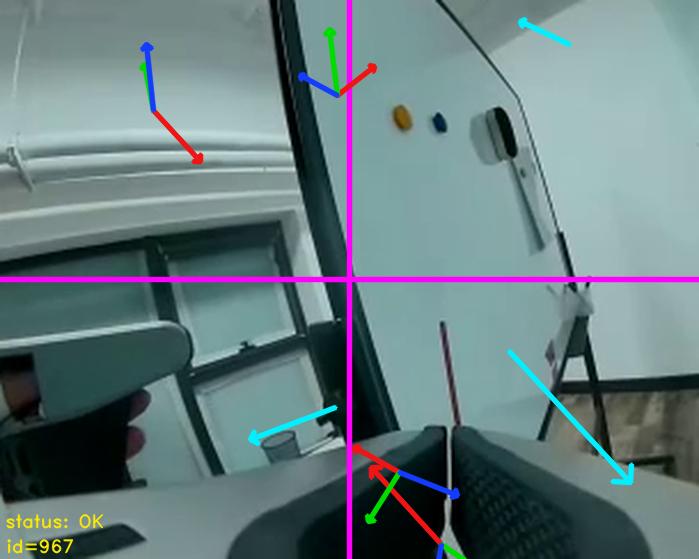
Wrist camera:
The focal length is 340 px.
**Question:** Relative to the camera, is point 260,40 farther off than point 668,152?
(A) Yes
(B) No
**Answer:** (A) Yes

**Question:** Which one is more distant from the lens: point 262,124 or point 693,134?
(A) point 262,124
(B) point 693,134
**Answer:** (A) point 262,124

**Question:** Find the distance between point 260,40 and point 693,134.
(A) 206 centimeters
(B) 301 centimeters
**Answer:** (B) 301 centimeters

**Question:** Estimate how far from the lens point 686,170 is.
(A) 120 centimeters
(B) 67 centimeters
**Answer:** (A) 120 centimeters

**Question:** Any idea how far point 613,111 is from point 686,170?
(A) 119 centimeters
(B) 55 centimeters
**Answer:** (B) 55 centimeters

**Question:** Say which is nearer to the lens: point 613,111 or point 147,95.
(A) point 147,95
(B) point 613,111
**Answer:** (B) point 613,111

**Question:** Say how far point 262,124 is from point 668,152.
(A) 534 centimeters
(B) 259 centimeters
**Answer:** (B) 259 centimeters

